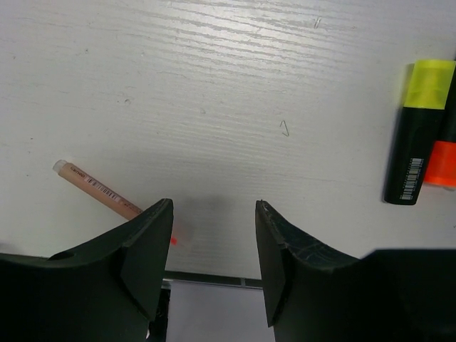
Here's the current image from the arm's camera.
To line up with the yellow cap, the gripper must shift right.
